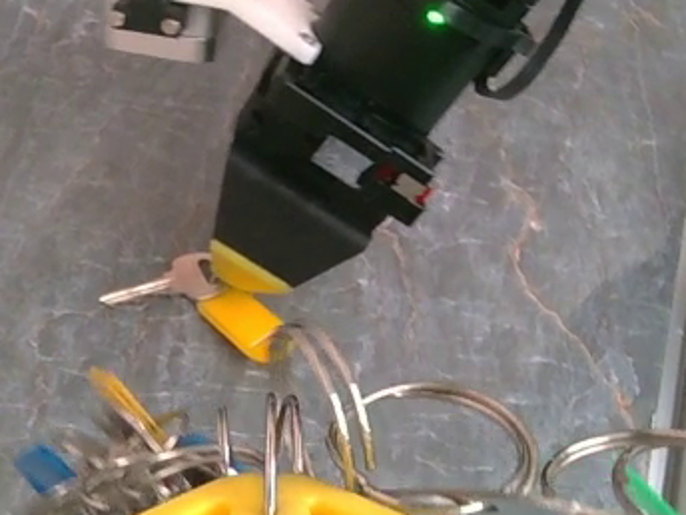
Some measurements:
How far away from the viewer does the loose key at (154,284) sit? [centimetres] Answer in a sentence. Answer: Relative to the camera, the loose key at (154,284) sits at a depth of 32.1 centimetres.
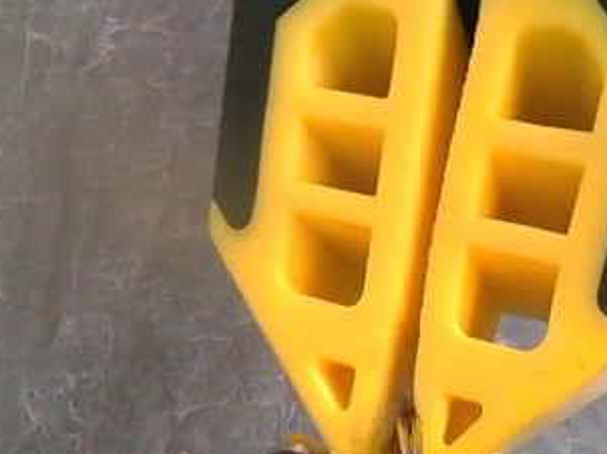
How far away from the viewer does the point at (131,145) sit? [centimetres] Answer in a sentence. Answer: Relative to the camera, the point at (131,145) sits at a depth of 31.8 centimetres.
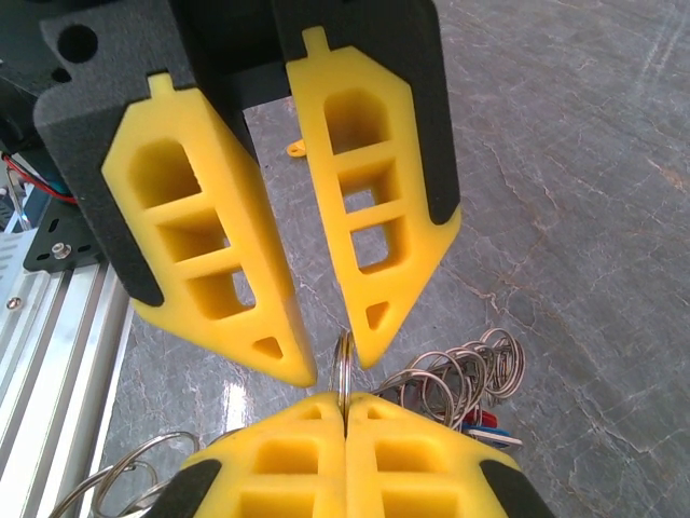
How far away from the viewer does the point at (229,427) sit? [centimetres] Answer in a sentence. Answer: Relative to the camera, the point at (229,427) sits at a depth of 23.8 centimetres.
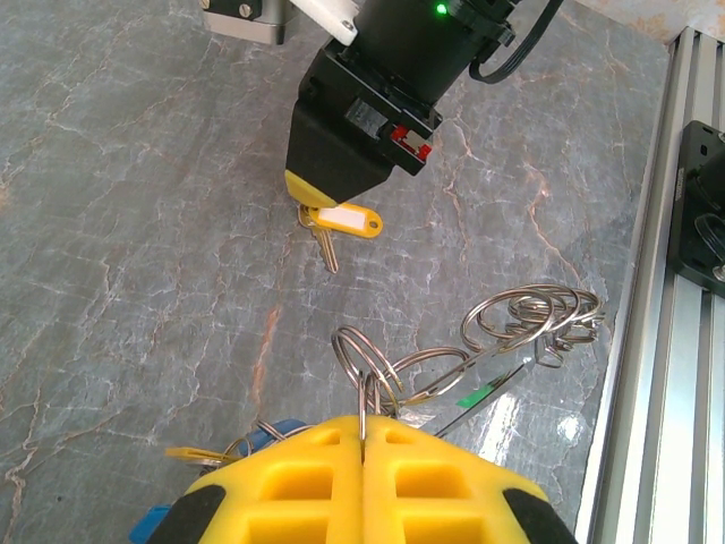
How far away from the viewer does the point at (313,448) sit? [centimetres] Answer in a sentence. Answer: Relative to the camera, the point at (313,448) sits at a depth of 7.6 centimetres.
